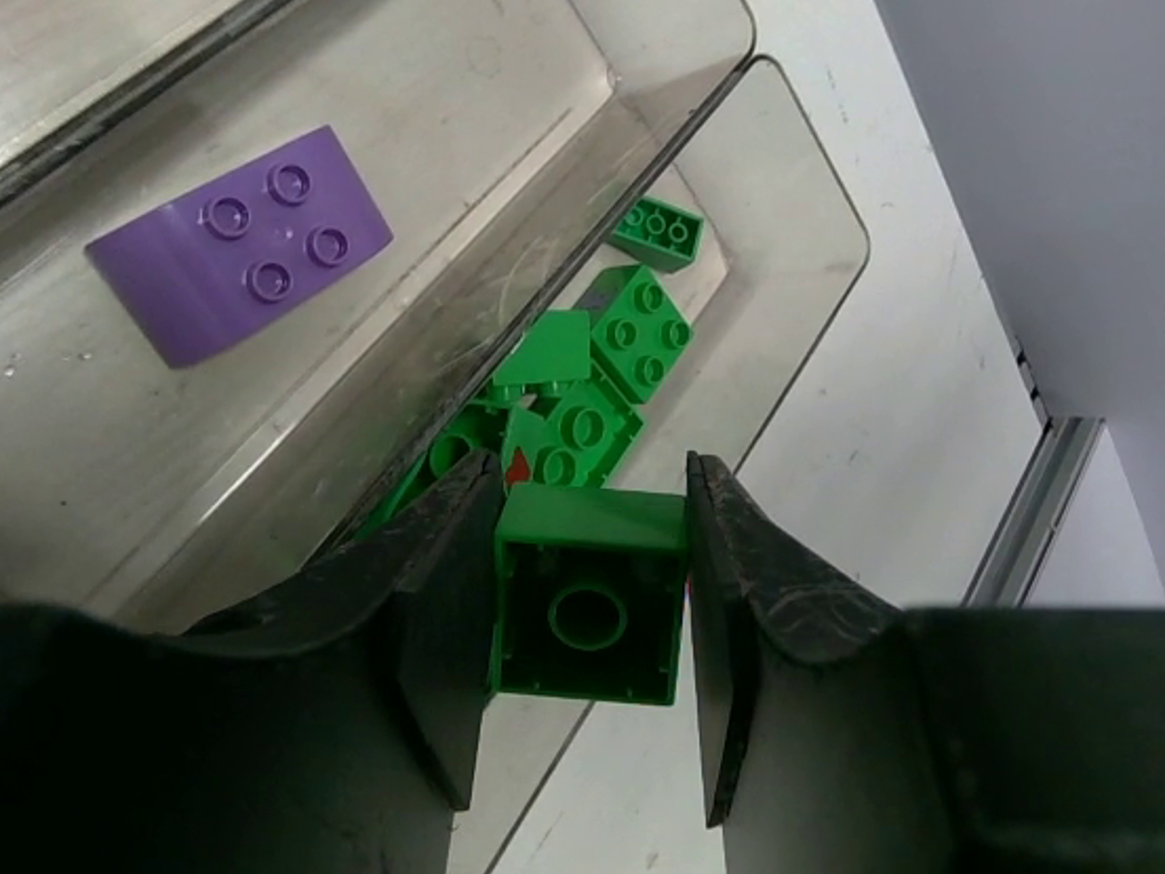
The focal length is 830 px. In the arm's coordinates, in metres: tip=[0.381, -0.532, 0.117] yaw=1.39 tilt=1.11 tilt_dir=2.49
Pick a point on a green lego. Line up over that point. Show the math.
Green lego: pixel (590, 561)
Spot straight below the gripper: (595, 471)
Offset right in the picture ≈ -0.010 m
Offset up in the picture ≈ -0.014 m
Picture right, in the arm's axes = (cos(yaw), sin(yaw)) = (cos(1.39), sin(1.39)) = (0.180, 0.984)
Picture up, in the arm's axes = (-sin(yaw), cos(yaw)) = (-0.984, 0.180)
Move = offset right × picture right + offset up × picture up = -0.010 × (0.180, 0.984) + (-0.014) × (-0.984, 0.180) = (0.012, -0.012) m
Goal = tip + move = (0.381, -0.532) + (0.012, -0.012) = (0.393, -0.544) m
Length of the move = √(0.012² + (-0.012)²) = 0.017 m
Already lined up (within 0.02 m)? 0.017 < 0.02, so yes
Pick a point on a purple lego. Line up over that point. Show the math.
Purple lego: pixel (234, 253)
Spot straight below the gripper: (595, 471)
Offset right in the picture ≈ -0.041 m
Offset up in the picture ≈ 0.045 m
Picture right, in the arm's axes = (cos(yaw), sin(yaw)) = (cos(1.39), sin(1.39)) = (0.180, 0.984)
Picture up, in the arm's axes = (-sin(yaw), cos(yaw)) = (-0.984, 0.180)
Move = offset right × picture right + offset up × picture up = -0.041 × (0.180, 0.984) + 0.045 × (-0.984, 0.180) = (-0.052, -0.032) m
Goal = tip + move = (0.381, -0.532) + (-0.052, -0.032) = (0.329, -0.564) m
Length of the move = √((-0.052)² + (-0.032)²) = 0.061 m
Already lined up (within 0.02 m)? 0.061 ≥ 0.02, so no
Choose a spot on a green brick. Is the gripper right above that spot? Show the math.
Green brick: pixel (643, 333)
Spot straight below the gripper: (595, 471)
Offset right in the picture ≈ 0.080 m
Offset up in the picture ≈ 0.035 m
Picture right, in the arm's axes = (cos(yaw), sin(yaw)) = (cos(1.39), sin(1.39)) = (0.180, 0.984)
Picture up, in the arm's axes = (-sin(yaw), cos(yaw)) = (-0.984, 0.180)
Move = offset right × picture right + offset up × picture up = 0.080 × (0.180, 0.984) + 0.035 × (-0.984, 0.180) = (-0.020, 0.085) m
Goal = tip + move = (0.381, -0.532) + (-0.020, 0.085) = (0.361, -0.447) m
Length of the move = √((-0.020)² + 0.085²) = 0.087 m
Lined up (within 0.02 m)? 0.087 ≥ 0.02, so no
